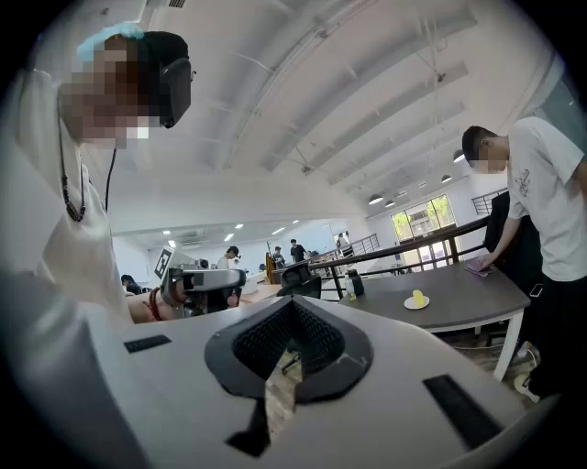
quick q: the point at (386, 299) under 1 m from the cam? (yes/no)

yes

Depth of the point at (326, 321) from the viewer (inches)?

2.9

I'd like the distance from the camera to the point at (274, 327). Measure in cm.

8.5

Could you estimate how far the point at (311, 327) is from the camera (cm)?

8.5

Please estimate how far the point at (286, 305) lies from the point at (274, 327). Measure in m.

0.018

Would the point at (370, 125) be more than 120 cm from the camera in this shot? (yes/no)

yes

